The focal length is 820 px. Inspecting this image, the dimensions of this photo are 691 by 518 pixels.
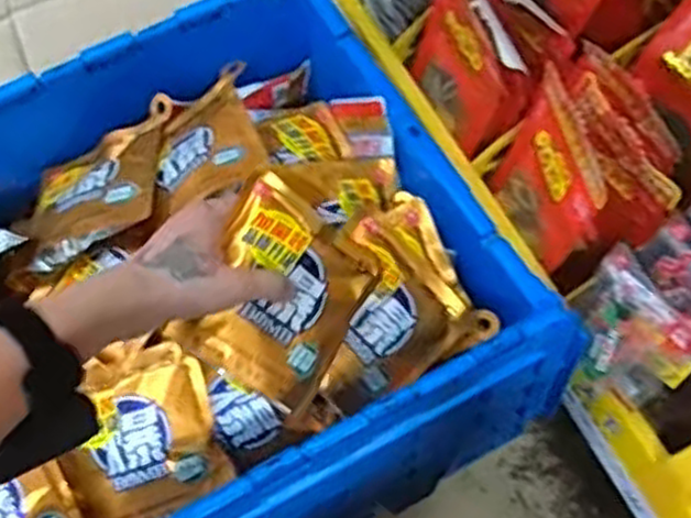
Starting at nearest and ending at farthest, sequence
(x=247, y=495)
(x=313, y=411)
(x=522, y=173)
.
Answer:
1. (x=247, y=495)
2. (x=313, y=411)
3. (x=522, y=173)

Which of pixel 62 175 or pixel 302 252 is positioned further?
pixel 62 175

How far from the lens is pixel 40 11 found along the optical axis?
3.973 feet

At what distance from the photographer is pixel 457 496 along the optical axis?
35.36 inches

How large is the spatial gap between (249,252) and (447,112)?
1.035ft

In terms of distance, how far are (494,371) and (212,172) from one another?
269mm

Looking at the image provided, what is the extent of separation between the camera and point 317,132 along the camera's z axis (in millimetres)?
756

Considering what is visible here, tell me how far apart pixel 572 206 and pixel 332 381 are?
22.9cm

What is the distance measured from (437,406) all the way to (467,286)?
0.448 ft

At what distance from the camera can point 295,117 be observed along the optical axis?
2.501ft

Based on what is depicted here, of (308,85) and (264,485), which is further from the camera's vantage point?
(308,85)

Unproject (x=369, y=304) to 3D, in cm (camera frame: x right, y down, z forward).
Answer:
(1.8, 3.5, 63.9)

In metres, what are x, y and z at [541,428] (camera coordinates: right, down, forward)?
(0.230, 0.199, 0.961)

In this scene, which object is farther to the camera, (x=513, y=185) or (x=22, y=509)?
(x=513, y=185)

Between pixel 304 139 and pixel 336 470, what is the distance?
308mm

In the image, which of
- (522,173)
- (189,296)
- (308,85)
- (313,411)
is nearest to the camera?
(189,296)

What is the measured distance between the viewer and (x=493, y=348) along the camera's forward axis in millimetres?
599

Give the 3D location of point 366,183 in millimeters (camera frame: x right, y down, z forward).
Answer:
(18, -65, 715)

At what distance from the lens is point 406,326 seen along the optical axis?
2.134 feet

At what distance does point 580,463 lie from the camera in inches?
37.54

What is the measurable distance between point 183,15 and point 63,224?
0.713 feet

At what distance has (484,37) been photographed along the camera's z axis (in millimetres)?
669

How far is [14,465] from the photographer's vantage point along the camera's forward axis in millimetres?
449
